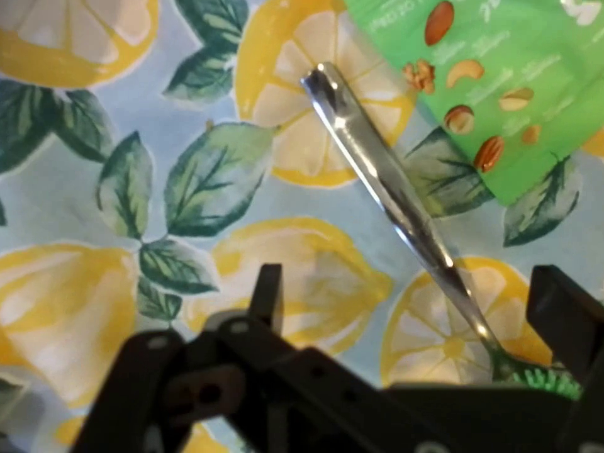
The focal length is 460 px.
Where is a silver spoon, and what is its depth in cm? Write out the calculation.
Position in the image: (363, 146)
Opposite edges: (309, 73), (524, 379)
Apparent size = √((524 − 309)² + (379 − 73)²) = 374 px
Physical size ≈ 15.6 cm
Depth = focal length × physical size ÷ apparent size = 460 × 15.6 ÷ 374 = 19.2 cm
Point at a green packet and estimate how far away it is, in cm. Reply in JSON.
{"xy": [525, 70], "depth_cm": 16.6}
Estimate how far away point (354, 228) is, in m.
0.191
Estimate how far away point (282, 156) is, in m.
0.187
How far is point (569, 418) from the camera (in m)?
0.076
